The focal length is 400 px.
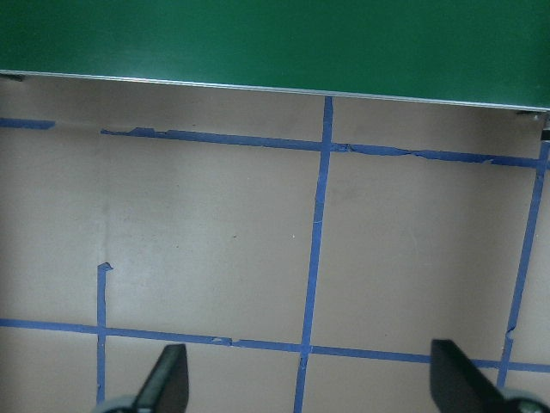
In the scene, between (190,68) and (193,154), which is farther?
(193,154)

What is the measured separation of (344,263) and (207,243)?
15.9cm

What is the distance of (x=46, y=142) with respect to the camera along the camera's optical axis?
445 mm

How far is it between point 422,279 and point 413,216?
75 mm

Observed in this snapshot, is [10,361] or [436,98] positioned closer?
[436,98]

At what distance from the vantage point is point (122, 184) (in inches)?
17.73

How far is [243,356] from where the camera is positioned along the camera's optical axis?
0.480 metres

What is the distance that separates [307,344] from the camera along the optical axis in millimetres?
476

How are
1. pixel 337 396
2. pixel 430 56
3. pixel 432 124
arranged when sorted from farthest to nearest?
pixel 337 396
pixel 432 124
pixel 430 56

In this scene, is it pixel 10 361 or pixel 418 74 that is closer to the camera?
pixel 418 74

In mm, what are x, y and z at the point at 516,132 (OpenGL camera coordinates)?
(259, 80, -432)

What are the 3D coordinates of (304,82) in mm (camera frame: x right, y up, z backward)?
(24, 112, -361)

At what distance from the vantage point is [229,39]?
358 mm

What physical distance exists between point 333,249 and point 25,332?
387mm

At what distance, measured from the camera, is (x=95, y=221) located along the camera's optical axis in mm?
458

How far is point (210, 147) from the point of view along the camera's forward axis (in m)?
0.442

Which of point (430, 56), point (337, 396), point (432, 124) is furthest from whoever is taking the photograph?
point (337, 396)

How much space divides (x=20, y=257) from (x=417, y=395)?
503mm

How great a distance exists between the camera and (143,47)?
1.187ft

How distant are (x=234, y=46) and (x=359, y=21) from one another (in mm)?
114

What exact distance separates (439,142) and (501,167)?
0.245 ft

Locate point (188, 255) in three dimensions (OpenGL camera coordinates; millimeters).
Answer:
(-104, -57, -462)

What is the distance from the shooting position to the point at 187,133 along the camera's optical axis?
0.440 metres
